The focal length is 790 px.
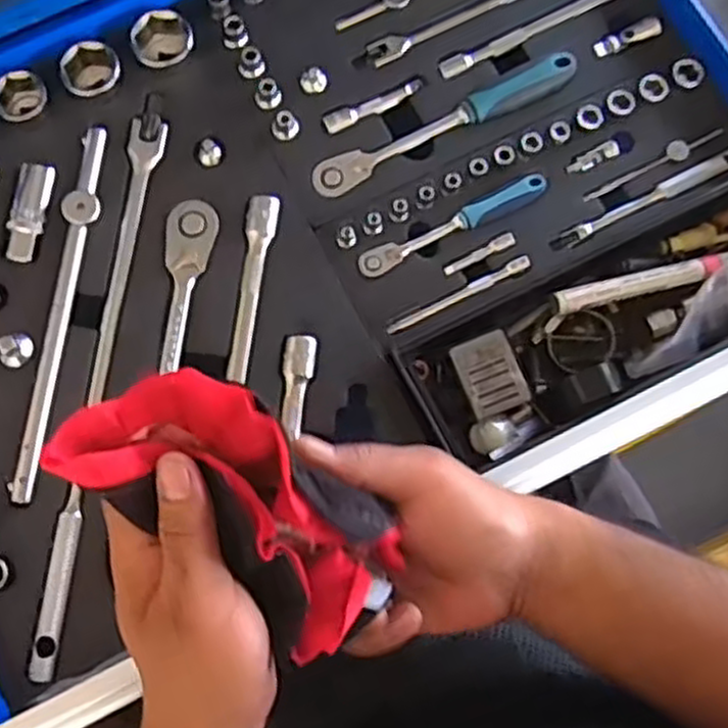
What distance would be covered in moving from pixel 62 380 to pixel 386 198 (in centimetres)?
23.6

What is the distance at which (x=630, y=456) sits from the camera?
160.0cm

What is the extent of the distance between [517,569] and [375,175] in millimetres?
277

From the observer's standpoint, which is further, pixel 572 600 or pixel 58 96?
pixel 58 96

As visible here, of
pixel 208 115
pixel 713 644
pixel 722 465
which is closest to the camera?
pixel 713 644

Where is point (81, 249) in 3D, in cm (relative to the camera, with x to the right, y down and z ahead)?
(-18.3, -7.4, 49.7)

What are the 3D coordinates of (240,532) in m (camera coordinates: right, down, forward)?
(-0.050, 0.067, 0.310)

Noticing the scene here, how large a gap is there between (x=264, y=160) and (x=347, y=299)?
111mm

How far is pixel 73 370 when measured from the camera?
48.0 cm

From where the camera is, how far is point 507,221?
0.521 meters

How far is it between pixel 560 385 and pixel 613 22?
25.9cm

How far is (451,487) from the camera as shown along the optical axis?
346 millimetres

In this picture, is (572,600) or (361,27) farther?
(361,27)

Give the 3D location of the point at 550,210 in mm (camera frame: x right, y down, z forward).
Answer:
(119, -99, 527)

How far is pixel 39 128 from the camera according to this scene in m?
0.515

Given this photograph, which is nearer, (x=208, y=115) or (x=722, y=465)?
(x=208, y=115)

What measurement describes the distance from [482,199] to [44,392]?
0.304 m

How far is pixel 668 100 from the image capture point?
545 millimetres

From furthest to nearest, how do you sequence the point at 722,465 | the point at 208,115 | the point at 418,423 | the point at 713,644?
the point at 722,465 > the point at 208,115 > the point at 418,423 > the point at 713,644

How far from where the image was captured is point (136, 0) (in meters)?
0.538

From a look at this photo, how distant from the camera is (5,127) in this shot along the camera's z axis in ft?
1.685

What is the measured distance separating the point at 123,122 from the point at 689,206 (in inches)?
14.87

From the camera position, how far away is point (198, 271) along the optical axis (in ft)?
1.638
